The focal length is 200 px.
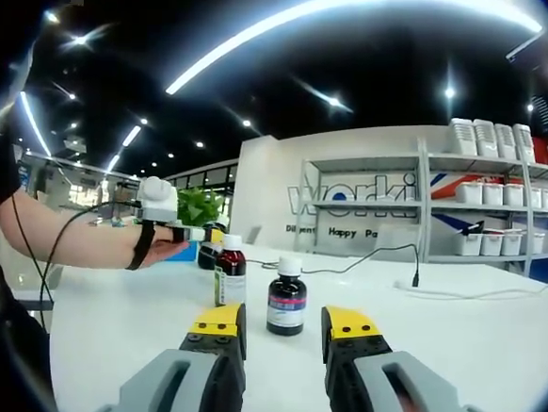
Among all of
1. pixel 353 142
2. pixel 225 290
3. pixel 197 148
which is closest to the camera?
pixel 225 290

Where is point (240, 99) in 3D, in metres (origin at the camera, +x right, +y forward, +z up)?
(-0.576, 2.915, 1.745)

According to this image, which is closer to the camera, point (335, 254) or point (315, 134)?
point (335, 254)

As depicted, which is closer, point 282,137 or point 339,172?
point 339,172

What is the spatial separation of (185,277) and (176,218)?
0.548 feet

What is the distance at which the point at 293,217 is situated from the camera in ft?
10.30

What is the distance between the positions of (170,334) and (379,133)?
3.17m

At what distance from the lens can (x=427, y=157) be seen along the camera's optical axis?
5.346 ft

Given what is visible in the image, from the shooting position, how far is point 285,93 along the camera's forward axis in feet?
8.80

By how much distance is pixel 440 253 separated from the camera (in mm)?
1742

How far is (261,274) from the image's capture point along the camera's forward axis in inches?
21.40

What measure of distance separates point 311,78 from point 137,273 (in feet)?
9.24

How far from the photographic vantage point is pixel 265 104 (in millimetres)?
2986

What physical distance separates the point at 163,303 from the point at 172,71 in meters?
3.17

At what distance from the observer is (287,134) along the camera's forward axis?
349.6 cm

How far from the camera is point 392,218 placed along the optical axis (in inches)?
90.28

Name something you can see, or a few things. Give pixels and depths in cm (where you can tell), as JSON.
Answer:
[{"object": "held medicine bottle", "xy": [230, 272], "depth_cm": 26.6}, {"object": "black cable", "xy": [358, 260]}]

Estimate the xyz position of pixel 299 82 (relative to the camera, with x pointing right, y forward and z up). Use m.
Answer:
(0.328, 2.400, 1.740)
